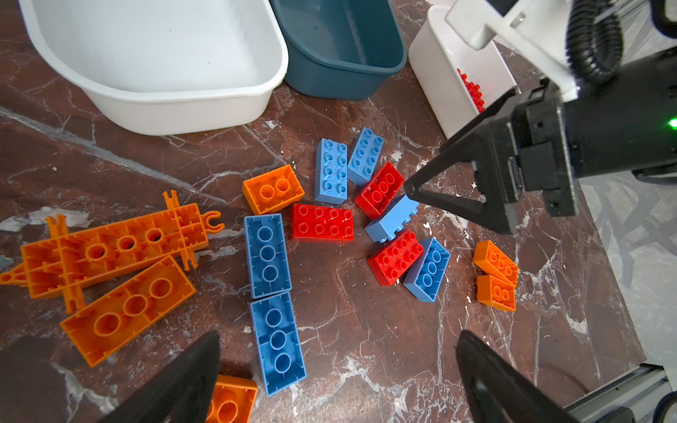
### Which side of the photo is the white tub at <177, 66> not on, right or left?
right

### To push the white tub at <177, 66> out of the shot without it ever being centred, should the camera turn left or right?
right

